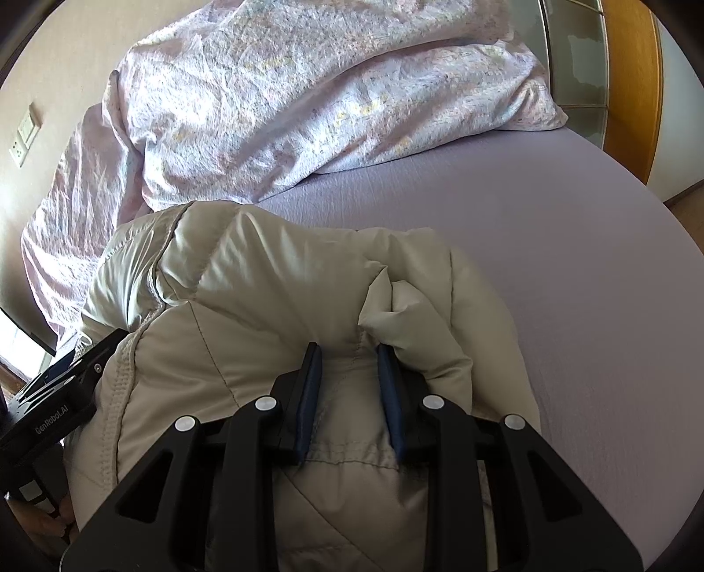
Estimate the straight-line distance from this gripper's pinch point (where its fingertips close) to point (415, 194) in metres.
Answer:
0.165

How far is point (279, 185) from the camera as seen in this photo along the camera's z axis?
0.849 ft

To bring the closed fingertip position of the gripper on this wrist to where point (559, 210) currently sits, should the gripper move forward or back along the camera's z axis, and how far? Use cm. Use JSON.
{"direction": "forward", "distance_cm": 3.9}

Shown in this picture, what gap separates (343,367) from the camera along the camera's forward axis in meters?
0.112

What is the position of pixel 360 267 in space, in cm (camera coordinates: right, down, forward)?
(0.4, -0.8, 11.8)

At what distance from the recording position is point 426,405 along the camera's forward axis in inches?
2.86

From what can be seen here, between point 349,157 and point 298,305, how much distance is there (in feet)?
0.635

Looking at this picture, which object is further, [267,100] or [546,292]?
[267,100]

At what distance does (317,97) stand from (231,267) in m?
0.193

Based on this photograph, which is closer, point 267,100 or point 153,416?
point 153,416

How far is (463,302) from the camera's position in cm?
10.9

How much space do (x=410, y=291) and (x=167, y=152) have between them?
355 millimetres

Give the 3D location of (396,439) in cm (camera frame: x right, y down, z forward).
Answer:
(1.3, 4.4, 6.8)

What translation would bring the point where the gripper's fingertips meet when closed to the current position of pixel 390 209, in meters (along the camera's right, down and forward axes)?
(0.032, -0.102, 0.099)

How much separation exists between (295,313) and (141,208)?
1.138 feet

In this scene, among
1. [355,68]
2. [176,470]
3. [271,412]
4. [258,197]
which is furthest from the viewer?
[258,197]

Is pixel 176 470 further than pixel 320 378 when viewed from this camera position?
No

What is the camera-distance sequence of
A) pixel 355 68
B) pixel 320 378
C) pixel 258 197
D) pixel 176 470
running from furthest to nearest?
pixel 258 197
pixel 355 68
pixel 320 378
pixel 176 470

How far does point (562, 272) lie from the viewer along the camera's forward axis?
0.135 m

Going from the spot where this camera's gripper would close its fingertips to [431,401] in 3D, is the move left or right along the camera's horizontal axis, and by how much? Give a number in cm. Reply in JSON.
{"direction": "right", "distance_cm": 2.3}

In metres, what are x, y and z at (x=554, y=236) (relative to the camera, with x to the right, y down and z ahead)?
(0.149, -0.036, 0.156)

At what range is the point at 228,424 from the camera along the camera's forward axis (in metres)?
0.068

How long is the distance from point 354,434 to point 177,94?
390 mm

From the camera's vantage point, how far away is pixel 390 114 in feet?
0.703

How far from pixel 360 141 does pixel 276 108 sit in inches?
3.61

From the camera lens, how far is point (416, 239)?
0.423 ft

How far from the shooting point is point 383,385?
0.095m
